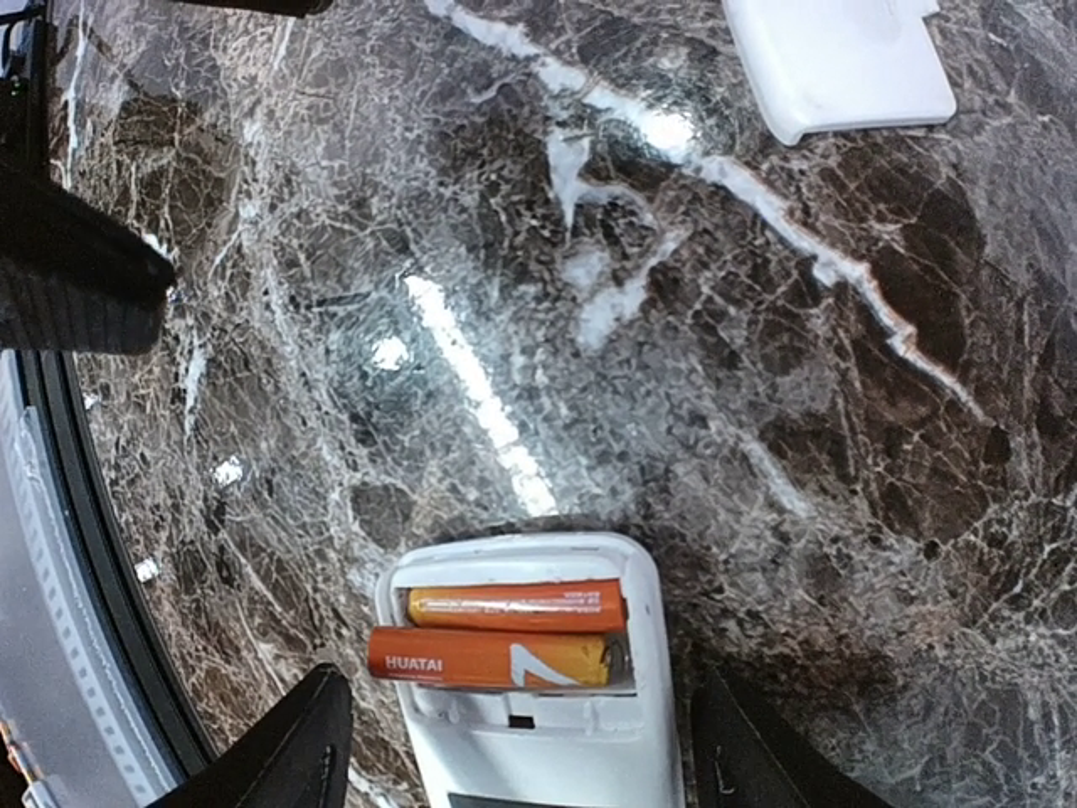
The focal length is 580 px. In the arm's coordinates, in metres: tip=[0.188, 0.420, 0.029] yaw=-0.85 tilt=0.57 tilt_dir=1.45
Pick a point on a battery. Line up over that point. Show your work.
Battery: at (581, 606)
Spot straight below the gripper: (524, 698)
Offset right in the image ≈ 0.010 m
Offset up in the image ≈ 0.019 m
Image right, in the arm's axes = (cos(yaw), sin(yaw)) = (cos(-0.85), sin(-0.85)) = (0.660, -0.751)
Image up, in the arm's axes = (-sin(yaw), cos(yaw)) = (0.751, 0.660)
Move = offset right * image right + offset up * image up = 0.010 * (0.660, -0.751) + 0.019 * (0.751, 0.660) = (0.021, 0.005) m
New position = tip + move = (0.188, 0.420) + (0.021, 0.005) = (0.209, 0.425) m
Length of the move = sqrt(0.021^2 + 0.005^2) = 0.022 m
Lined up before moving (within 0.02 m)? 0.022 >= 0.02, so no
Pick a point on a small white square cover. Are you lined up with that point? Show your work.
Small white square cover: at (832, 66)
Spot straight below the gripper: (524, 698)
Offset right in the image ≈ 0.053 m
Offset up in the image ≈ 0.109 m
Image right, in the arm's axes = (cos(yaw), sin(yaw)) = (cos(-0.85), sin(-0.85)) = (0.660, -0.751)
Image up, in the arm's axes = (-sin(yaw), cos(yaw)) = (0.751, 0.660)
Move = offset right * image right + offset up * image up = 0.053 * (0.660, -0.751) + 0.109 * (0.751, 0.660) = (0.117, 0.032) m
New position = tip + move = (0.188, 0.420) + (0.117, 0.032) = (0.305, 0.452) m
Length of the move = sqrt(0.117^2 + 0.032^2) = 0.121 m
Lined up (within 0.02 m)? 0.121 >= 0.02, so no
